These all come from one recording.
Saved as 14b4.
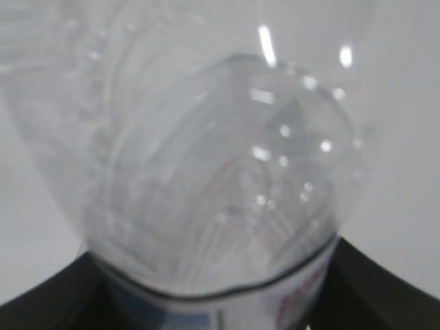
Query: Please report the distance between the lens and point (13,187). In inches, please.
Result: That's 13.8 inches.
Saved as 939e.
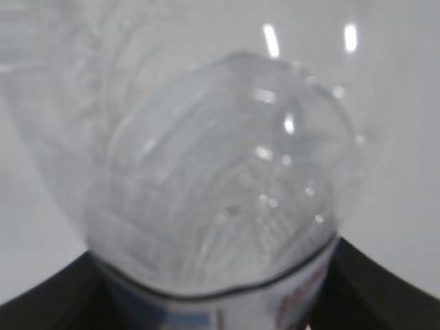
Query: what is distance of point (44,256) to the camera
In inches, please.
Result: 11.7 inches from the camera.
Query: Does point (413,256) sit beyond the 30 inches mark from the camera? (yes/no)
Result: No.
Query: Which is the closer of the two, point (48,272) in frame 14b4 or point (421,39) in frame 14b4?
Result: That's point (421,39) in frame 14b4.
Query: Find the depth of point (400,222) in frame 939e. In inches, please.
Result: The camera is 11.2 inches from point (400,222) in frame 939e.
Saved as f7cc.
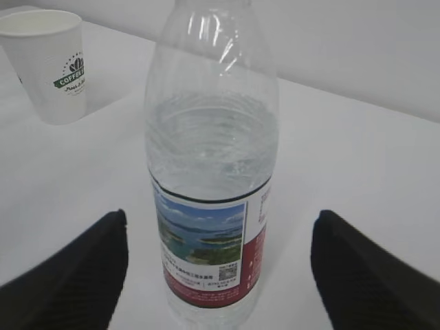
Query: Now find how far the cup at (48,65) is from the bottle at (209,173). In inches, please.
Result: That's roughly 12.4 inches.
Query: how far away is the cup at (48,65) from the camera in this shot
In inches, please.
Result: Looks like 14.7 inches.
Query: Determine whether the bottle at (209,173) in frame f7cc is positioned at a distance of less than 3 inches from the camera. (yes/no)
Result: No.
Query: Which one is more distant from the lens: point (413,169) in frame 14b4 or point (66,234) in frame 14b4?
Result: The more distant is point (66,234) in frame 14b4.
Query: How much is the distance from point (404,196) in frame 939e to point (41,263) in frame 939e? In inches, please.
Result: It comes to 12.5 inches.
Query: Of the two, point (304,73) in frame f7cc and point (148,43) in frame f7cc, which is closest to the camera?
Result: Point (304,73) in frame f7cc, it seems.
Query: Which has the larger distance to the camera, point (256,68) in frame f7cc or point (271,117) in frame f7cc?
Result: Point (256,68) in frame f7cc sits farther back.
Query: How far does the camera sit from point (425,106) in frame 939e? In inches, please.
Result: The camera is 11.4 inches from point (425,106) in frame 939e.
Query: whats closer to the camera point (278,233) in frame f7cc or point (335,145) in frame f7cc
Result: point (278,233) in frame f7cc
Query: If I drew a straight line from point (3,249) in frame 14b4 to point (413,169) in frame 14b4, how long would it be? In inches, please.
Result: I'd say 15.7 inches.
